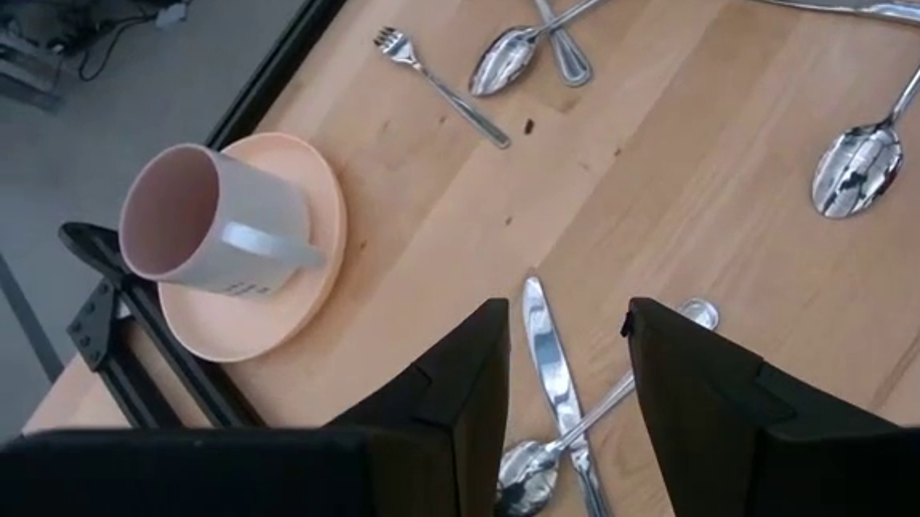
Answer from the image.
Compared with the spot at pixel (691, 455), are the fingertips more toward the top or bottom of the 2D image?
top

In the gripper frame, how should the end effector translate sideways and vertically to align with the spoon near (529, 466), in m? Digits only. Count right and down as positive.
(-0.003, 0.173)

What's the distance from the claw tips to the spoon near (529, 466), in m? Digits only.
0.222

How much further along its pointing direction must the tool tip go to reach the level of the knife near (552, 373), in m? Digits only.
0.170

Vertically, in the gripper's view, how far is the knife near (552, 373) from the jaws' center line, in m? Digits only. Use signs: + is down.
0.132

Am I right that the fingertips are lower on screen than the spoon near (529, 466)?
no

